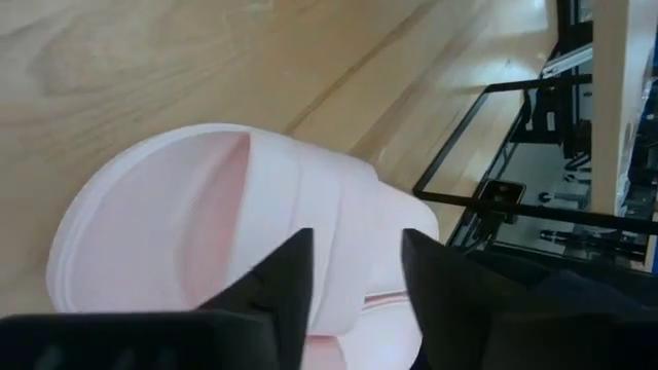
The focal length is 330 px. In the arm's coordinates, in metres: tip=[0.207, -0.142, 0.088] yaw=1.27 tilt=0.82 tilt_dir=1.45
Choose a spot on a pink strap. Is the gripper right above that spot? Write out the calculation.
Pink strap: pixel (329, 207)
Going straight down, the gripper lands at: (274, 216)
Gap right in the picture ≈ 0.027 m
Gap up in the picture ≈ 0.000 m
Picture right, in the arm's axes = (cos(yaw), sin(yaw)) = (cos(1.27), sin(1.27)) = (0.296, 0.955)
Picture up, in the arm's axes = (-sin(yaw), cos(yaw)) = (-0.955, 0.296)
Move = gap right × picture right + gap up × picture up = 0.027 × (0.296, 0.955) + 0.000 × (-0.955, 0.296) = (0.008, 0.026) m
Goal = tip + move = (0.207, -0.142) + (0.008, 0.026) = (0.215, -0.116) m
Distance to move = √(0.008² + 0.026²) = 0.027 m
Lined up (within 0.02 m)? 0.027 ≥ 0.02, so no
